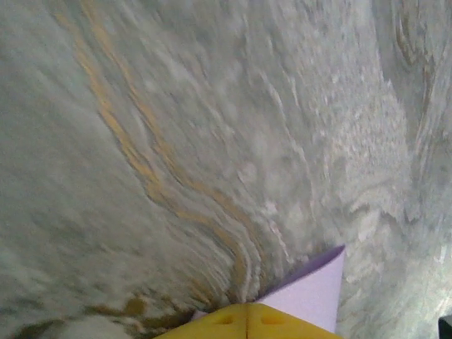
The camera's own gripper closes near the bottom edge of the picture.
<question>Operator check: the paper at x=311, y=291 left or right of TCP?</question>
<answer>right</answer>
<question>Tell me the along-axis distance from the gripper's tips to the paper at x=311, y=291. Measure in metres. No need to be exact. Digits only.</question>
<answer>0.02</answer>
